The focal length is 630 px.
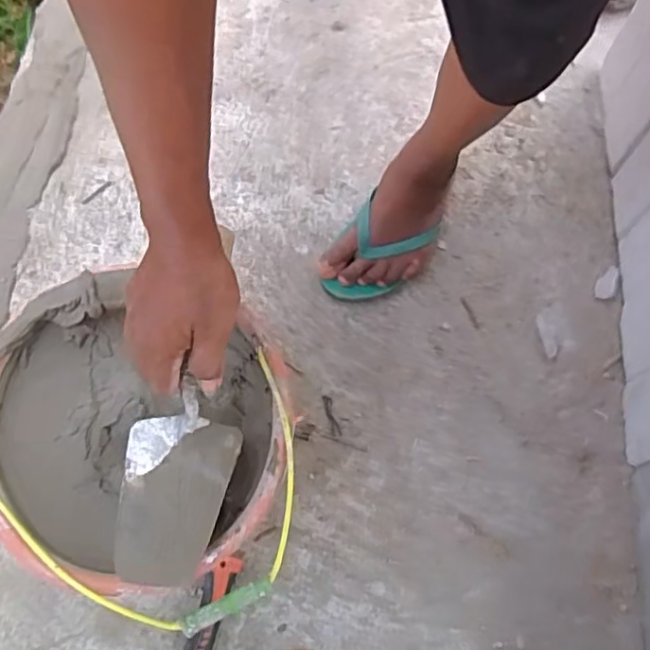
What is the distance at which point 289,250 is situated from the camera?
2.739ft

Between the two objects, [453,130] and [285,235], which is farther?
[285,235]

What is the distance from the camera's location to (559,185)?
2.905 ft

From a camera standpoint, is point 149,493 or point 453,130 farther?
point 453,130

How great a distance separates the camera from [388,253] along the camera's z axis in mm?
789

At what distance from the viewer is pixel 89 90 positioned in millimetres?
922

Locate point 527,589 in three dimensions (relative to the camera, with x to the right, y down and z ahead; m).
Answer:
(0.218, 0.286, 0.676)

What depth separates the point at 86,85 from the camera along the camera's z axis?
0.92 m

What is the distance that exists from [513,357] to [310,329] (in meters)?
0.25

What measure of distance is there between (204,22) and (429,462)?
1.677 feet

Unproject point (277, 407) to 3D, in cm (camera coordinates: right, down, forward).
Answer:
(-4.1, 7.1, 54.2)

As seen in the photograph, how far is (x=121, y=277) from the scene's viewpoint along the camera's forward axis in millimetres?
595

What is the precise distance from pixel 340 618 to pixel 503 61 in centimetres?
55.9

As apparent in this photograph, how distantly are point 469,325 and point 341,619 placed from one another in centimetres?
37.5

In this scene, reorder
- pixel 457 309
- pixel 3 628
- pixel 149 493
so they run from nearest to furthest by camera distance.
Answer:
1. pixel 149 493
2. pixel 3 628
3. pixel 457 309

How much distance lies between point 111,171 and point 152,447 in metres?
0.50

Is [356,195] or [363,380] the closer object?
[363,380]

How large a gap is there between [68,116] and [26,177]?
0.11 metres

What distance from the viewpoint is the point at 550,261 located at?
2.773 feet

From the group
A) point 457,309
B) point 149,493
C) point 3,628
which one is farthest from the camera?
point 457,309

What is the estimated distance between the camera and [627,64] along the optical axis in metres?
0.84

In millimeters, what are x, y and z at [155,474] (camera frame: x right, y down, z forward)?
(-138, 122, 506)

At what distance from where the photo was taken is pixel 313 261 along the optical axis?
826 millimetres
